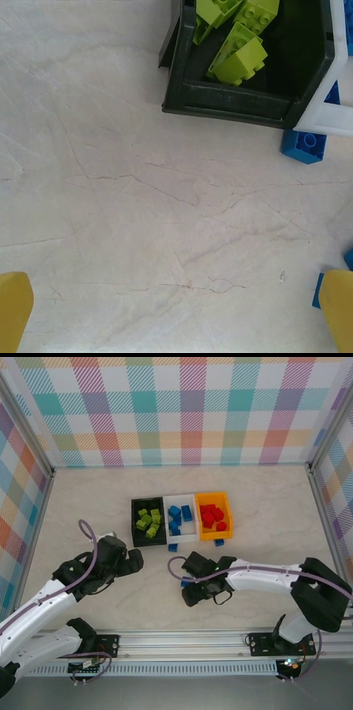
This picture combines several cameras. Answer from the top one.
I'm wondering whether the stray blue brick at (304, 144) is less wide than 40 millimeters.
yes

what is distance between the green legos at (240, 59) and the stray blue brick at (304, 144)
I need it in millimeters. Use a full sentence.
Measured point to point, the green legos at (240, 59) and the stray blue brick at (304, 144) are 100 millimeters apart.

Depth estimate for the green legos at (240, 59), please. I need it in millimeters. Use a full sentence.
The green legos at (240, 59) appears at a camera distance of 227 millimeters.

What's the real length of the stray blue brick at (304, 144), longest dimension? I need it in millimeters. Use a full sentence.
The longest side of the stray blue brick at (304, 144) is approximately 39 millimeters.

